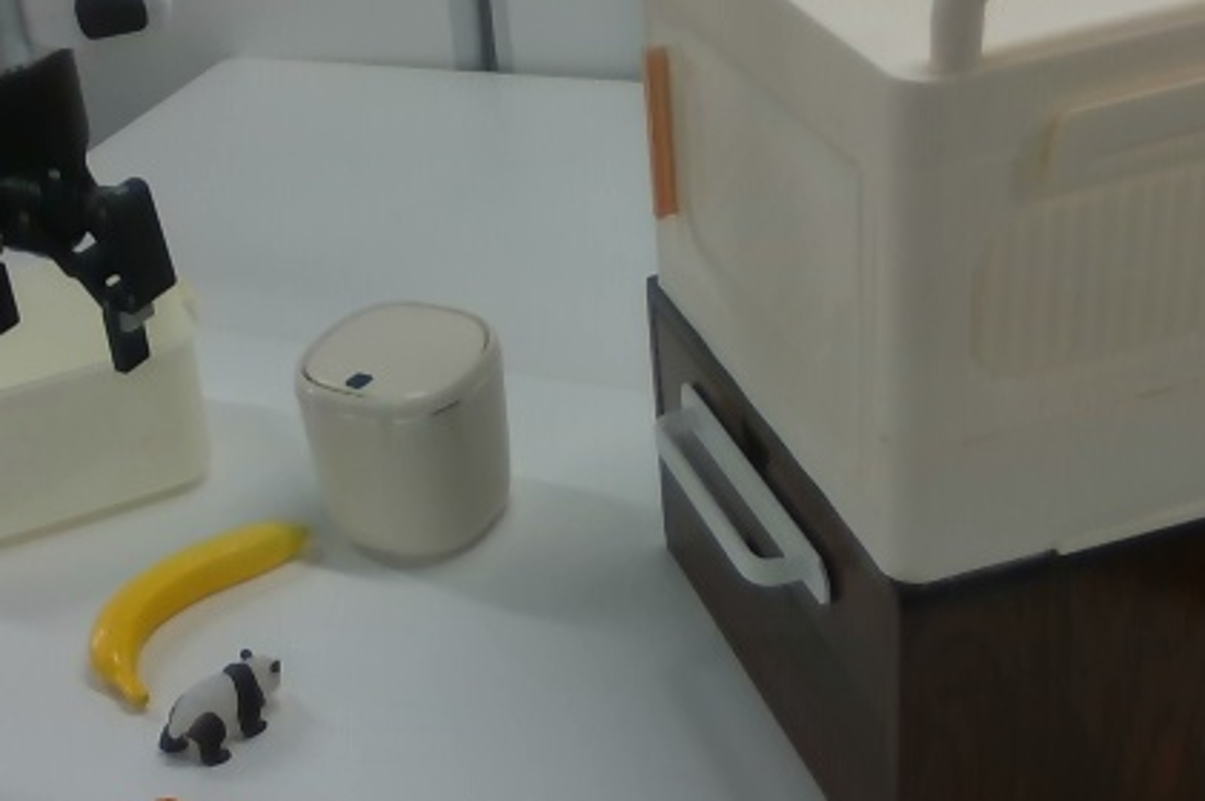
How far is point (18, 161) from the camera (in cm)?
82.1
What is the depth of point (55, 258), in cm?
85.8
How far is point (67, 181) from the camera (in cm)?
83.8
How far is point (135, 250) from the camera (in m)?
0.841
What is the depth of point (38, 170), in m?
0.827
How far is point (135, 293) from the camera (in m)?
0.848
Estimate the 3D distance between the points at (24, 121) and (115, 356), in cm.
13.1
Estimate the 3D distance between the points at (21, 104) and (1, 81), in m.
0.021
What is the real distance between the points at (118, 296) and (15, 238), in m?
0.064
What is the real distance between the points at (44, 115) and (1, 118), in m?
0.020
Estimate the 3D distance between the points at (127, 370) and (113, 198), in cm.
10.1
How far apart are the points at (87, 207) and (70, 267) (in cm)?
3.2
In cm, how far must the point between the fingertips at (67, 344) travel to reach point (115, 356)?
4.9
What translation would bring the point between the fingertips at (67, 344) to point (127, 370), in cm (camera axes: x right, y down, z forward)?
3.7, 1.5, -2.9
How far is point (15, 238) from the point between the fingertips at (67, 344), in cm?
6.9
